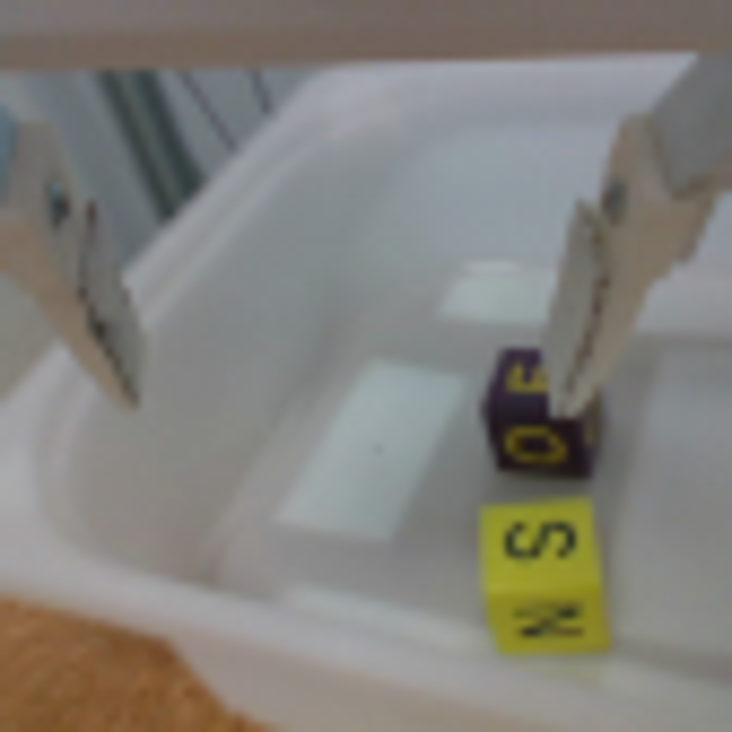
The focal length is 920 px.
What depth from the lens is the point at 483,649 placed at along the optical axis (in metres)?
0.296

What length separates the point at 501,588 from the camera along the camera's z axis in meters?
0.278

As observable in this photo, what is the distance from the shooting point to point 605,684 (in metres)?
0.280

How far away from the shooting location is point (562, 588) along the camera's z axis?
27.2 cm

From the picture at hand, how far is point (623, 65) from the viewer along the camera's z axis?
396mm
